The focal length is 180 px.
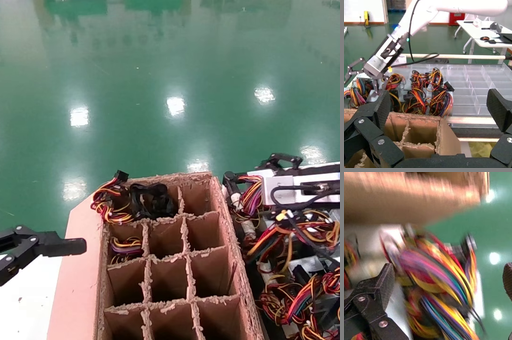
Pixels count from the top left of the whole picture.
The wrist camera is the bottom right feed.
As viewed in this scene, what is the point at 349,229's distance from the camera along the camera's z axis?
0.255m

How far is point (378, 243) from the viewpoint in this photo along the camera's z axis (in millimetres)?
276

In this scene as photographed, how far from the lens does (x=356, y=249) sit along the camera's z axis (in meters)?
0.258

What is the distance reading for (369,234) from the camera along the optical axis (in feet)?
0.886

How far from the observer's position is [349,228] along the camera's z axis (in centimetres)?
25.4

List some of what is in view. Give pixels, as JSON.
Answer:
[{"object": "coloured wires", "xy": [437, 283]}]

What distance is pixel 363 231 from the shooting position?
0.870 feet

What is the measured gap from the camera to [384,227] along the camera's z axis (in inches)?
11.16
